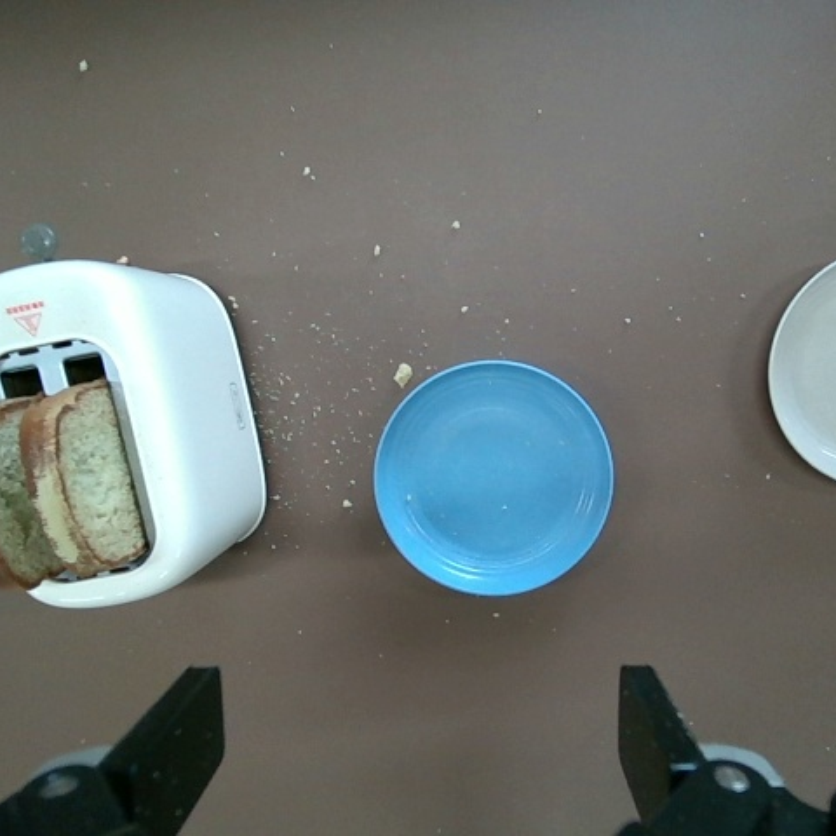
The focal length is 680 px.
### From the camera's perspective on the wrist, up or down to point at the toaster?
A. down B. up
B.

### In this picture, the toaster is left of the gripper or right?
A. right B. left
B.

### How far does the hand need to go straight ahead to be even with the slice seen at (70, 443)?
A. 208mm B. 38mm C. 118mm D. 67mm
A.

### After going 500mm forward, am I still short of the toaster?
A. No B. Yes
A.

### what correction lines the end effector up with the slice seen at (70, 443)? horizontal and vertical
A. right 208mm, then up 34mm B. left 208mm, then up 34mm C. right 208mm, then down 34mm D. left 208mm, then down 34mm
B.

